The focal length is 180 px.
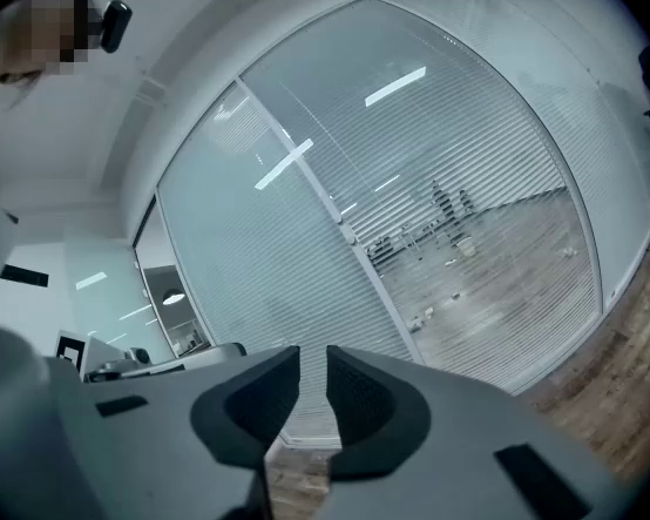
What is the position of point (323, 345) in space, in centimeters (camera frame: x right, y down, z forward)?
(-0.4, 41.1, 80.0)

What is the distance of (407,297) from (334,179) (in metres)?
0.57

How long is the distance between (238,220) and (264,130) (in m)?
0.50

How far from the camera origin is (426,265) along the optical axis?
65.0 centimetres

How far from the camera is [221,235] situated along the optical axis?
90.6cm

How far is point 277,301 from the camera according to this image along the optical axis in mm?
845

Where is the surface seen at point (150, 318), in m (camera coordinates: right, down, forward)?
(-1.771, 0.602, 1.278)

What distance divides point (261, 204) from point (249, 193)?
0.341 ft

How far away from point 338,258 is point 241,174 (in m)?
0.69

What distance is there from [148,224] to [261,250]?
1527 millimetres

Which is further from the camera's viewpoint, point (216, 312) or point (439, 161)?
point (216, 312)

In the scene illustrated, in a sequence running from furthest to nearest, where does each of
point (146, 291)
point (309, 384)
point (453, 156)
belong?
point (146, 291), point (309, 384), point (453, 156)

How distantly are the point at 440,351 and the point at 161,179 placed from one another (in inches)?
85.99

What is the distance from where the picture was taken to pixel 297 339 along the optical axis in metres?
0.83

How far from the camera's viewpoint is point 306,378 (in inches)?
33.10

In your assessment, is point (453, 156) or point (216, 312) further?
point (216, 312)

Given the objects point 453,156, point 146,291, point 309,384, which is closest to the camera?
point 453,156

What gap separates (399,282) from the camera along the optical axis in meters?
0.69

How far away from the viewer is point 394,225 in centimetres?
67.4

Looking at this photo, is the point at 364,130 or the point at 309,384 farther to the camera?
the point at 309,384

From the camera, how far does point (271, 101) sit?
75.6 cm

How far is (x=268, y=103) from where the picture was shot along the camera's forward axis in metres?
0.76

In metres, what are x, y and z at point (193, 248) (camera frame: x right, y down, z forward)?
(-0.859, -0.080, 0.980)
